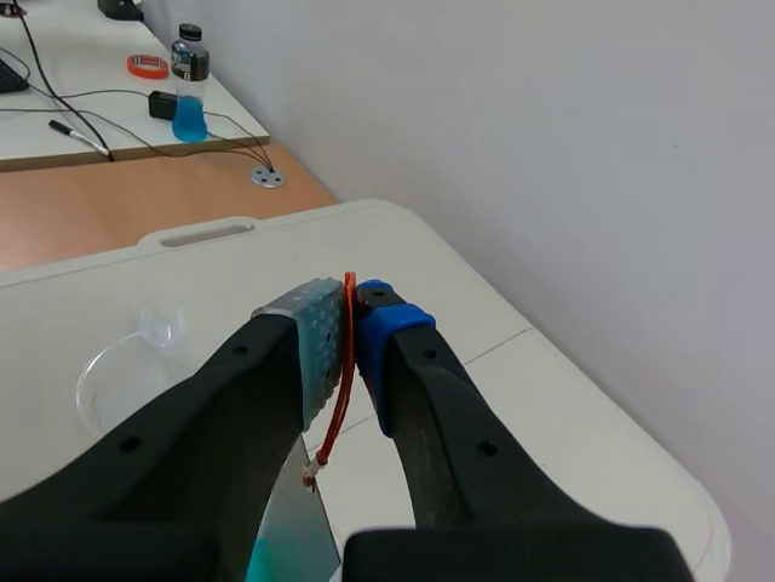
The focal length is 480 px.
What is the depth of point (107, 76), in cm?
106.6
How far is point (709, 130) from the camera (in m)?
0.482
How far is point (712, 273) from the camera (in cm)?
51.9
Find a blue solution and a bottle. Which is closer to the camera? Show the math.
Blue solution: pixel (189, 127), depth ≈ 97.9 cm
Bottle: pixel (189, 53), depth ≈ 87.1 cm
Comparison: 87.1 < 97.9
Answer: bottle
